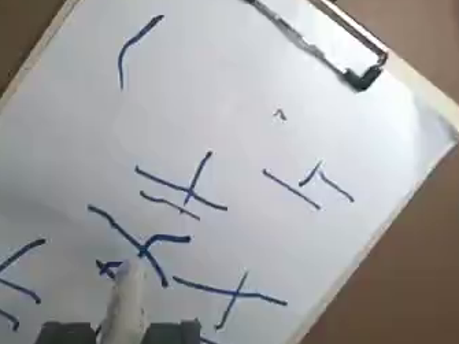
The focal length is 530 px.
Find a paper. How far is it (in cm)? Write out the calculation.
Pixel: (173, 139)
Edge pixels: (3, 106), (298, 338)
Span in pixels = sqrt((298 - 3)^2 + (338 - 106)^2) = 375 px
Actual span: about 21.7 cm
Depth = focal length * actual span / span in pixels = 530 * 21.7 / 375 = 30.7 cm
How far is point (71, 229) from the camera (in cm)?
29.5
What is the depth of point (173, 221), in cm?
29.9
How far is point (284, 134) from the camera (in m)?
0.296
